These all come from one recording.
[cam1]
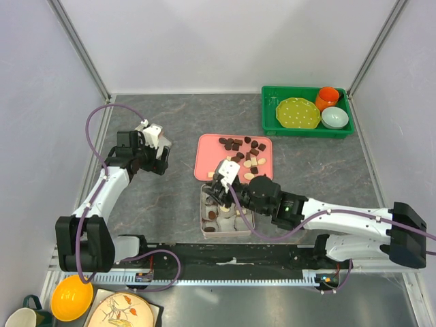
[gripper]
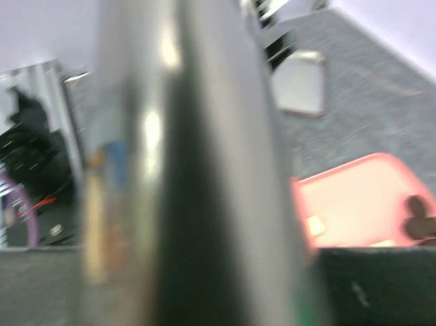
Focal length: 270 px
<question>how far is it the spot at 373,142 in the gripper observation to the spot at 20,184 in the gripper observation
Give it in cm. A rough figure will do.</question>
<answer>54 centimeters.</answer>
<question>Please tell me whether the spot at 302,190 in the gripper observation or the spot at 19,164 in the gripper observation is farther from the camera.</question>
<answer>The spot at 302,190 in the gripper observation.</answer>
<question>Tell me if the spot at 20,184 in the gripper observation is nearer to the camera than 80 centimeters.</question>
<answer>Yes.</answer>
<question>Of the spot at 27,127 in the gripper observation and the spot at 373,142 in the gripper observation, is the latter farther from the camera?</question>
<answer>Yes.</answer>
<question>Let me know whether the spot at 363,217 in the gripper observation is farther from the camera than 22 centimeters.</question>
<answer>Yes.</answer>
